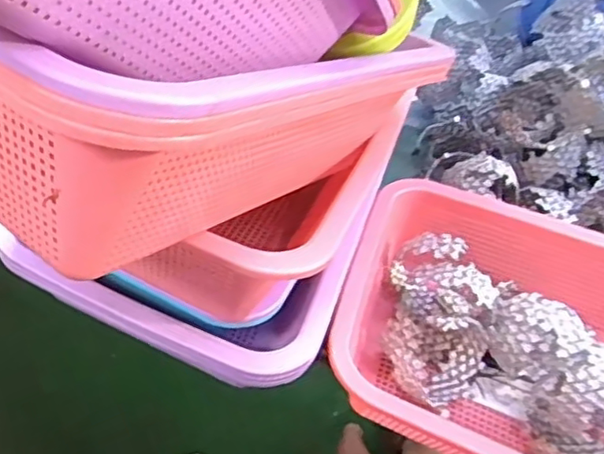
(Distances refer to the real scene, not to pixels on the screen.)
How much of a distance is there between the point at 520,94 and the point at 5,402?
98.2 centimetres

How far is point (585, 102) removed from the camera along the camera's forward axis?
0.526 metres

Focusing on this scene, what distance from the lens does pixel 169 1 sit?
0.173 metres

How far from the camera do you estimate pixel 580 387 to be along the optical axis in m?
0.421

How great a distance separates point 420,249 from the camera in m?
0.470

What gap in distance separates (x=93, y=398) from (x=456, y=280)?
0.855 meters

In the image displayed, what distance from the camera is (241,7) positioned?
0.656 feet

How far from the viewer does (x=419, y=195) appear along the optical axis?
1.589ft

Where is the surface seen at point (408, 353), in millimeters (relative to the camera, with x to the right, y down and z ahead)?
(62, 79, 428)

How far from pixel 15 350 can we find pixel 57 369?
0.092 metres

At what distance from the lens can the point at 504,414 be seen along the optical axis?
462 mm

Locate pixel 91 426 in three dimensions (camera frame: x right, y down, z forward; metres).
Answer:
(-0.384, 0.364, 1.076)

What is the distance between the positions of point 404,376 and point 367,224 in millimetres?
101

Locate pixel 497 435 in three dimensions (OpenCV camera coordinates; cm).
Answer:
(11.8, 13.3, 45.3)

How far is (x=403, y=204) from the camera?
0.488 metres

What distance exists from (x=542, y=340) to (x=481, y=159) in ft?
0.551

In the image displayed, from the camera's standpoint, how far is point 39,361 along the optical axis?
1.104 m
